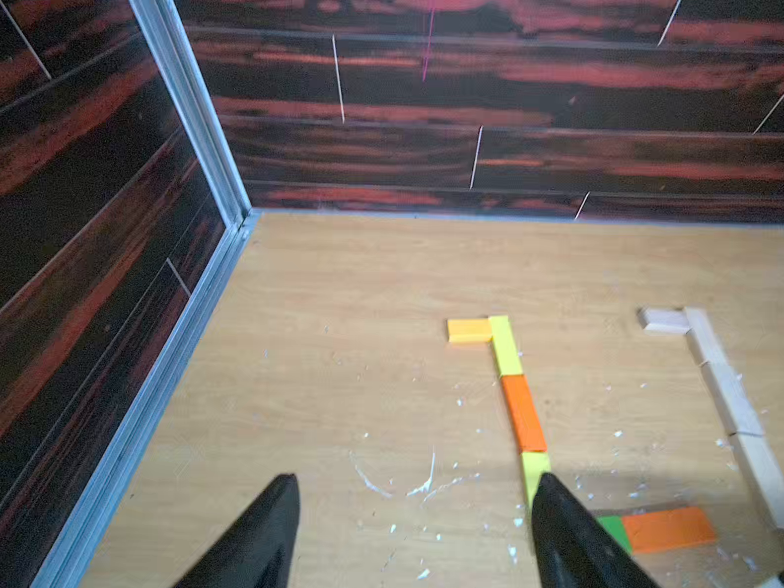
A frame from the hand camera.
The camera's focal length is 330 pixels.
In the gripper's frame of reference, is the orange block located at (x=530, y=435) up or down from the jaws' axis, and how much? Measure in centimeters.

20.8 centimeters down.

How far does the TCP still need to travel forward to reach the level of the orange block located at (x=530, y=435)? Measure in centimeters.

Approximately 21.0 centimeters.

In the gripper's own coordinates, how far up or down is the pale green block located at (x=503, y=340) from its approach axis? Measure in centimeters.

16.2 centimeters down.

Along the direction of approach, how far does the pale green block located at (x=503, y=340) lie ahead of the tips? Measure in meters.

Approximately 0.322 meters.

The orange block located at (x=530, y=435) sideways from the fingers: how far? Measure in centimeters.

13.9 centimeters right.

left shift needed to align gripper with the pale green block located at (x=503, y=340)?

No.

